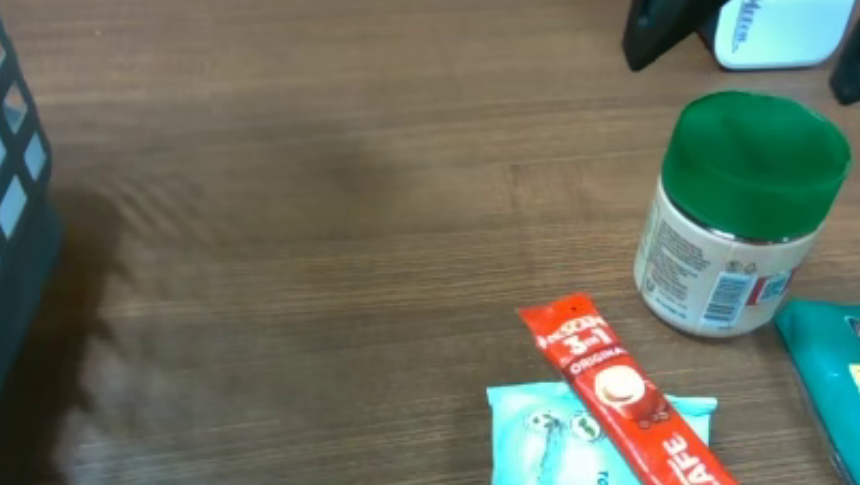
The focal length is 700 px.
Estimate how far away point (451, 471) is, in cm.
26.1
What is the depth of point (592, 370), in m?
0.251
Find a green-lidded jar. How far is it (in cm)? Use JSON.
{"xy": [756, 154], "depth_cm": 25.4}
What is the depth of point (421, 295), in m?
0.318
